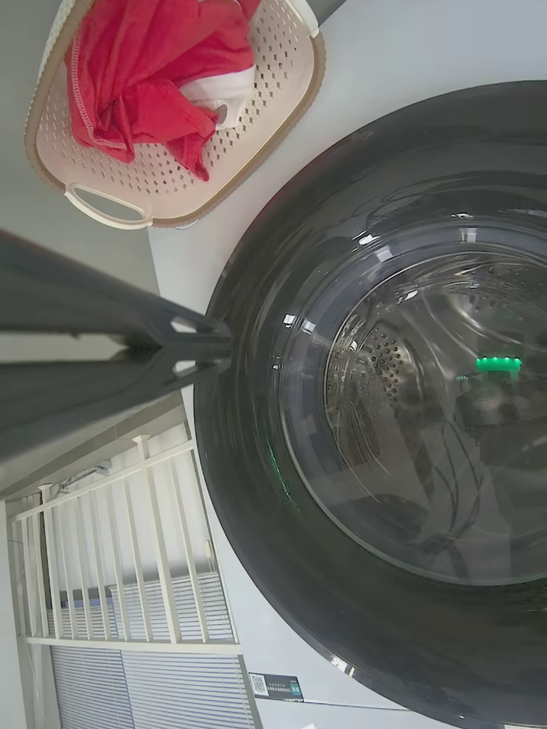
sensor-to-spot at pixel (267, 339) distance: 0.406 m
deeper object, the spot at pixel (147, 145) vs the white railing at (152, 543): the white railing at (152, 543)
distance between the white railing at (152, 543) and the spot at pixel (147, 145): 1.608 m
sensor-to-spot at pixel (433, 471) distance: 0.345 m
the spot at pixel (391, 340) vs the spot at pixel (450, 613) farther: the spot at pixel (391, 340)
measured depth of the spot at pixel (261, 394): 0.401 m
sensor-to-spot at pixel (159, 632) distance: 1.532 m
